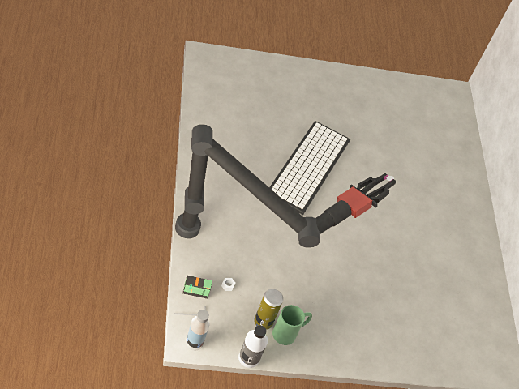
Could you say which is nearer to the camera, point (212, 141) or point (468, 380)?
point (212, 141)

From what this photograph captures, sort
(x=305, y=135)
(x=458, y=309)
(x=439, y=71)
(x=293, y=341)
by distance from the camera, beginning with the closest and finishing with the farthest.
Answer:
(x=293, y=341) → (x=458, y=309) → (x=305, y=135) → (x=439, y=71)

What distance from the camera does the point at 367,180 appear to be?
99.93 inches

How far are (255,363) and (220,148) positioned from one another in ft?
1.864

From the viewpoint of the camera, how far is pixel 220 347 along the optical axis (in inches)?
98.88

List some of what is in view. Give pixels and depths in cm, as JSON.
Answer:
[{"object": "can", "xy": [268, 308], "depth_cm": 247.9}, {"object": "mug", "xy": [289, 324], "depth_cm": 258.5}]

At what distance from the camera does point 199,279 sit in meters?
2.561

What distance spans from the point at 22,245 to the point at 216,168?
1.107 meters

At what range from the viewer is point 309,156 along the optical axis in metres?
2.955

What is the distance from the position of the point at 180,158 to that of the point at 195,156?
44.4 cm

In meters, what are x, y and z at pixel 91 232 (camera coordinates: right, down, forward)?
(-0.657, 0.150, 3.715)

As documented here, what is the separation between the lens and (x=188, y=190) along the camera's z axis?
256.6 cm

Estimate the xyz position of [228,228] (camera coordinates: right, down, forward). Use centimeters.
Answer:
(-9.0, 10.0, 274.8)

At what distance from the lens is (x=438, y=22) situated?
4920 millimetres

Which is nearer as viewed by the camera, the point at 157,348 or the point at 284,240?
the point at 284,240

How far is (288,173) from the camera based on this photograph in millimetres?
2898

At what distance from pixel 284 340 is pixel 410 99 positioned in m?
1.089

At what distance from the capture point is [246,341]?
2.423m
